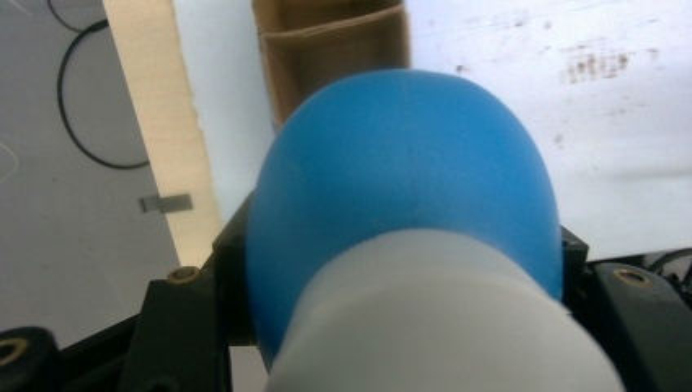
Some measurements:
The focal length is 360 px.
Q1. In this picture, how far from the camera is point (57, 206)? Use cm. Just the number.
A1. 121.0

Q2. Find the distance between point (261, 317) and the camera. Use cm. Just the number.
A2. 8.5

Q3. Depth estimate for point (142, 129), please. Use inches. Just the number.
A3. 17.2

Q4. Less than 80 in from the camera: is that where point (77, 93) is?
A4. Yes.

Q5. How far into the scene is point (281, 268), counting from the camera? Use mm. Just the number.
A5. 82

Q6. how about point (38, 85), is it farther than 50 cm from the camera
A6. Yes.

